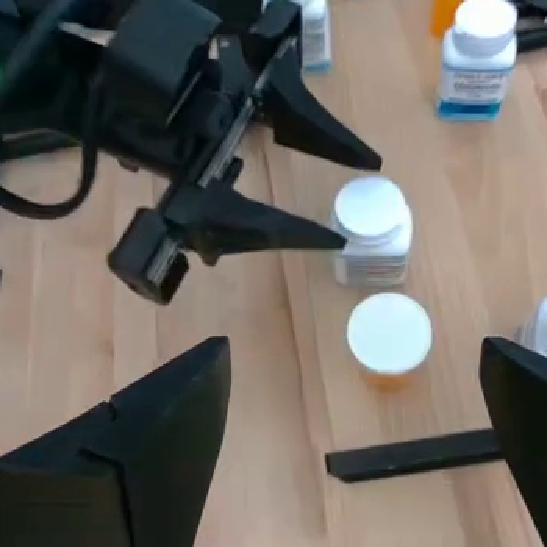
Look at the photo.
Question: Camera view: the white bottle at (479,44) left or right of the gripper?
Answer: right

Question: From the wrist camera's point of view, how high or low is the white bottle at (479,44) relative to the gripper's aim in millimetres? A rough figure will do.
Answer: up by 77

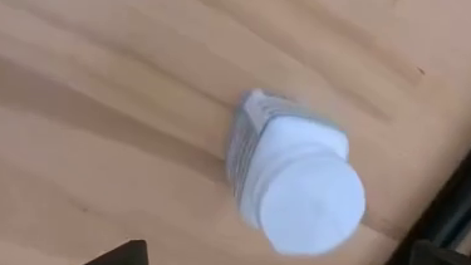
Question: Camera view: the round white cap left or right of the gripper?
Answer: right

Question: From the wrist camera's point of view, how high or low is the white bottle relative to the gripper's aim in millimetres? A rough figure will do.
Answer: up by 5

